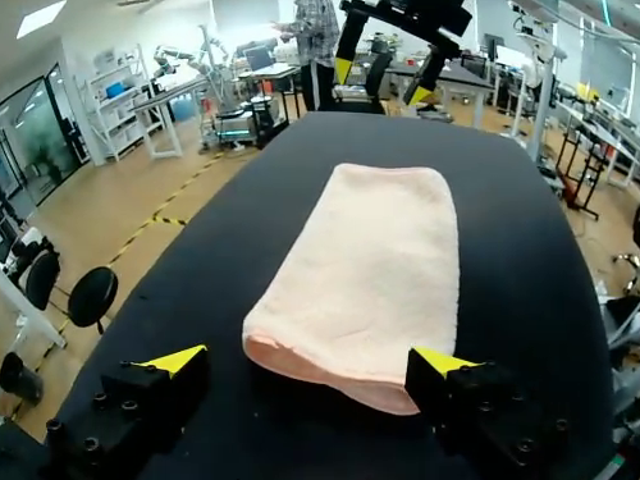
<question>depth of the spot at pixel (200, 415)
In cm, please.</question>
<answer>19.9 centimeters</answer>
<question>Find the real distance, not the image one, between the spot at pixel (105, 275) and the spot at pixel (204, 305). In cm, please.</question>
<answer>94.8 centimeters</answer>
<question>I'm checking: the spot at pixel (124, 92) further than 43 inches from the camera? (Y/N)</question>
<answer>Y</answer>
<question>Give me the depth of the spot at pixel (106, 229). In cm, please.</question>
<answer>169.4 centimeters</answer>
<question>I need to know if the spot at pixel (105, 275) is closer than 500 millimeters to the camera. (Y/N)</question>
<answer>N</answer>
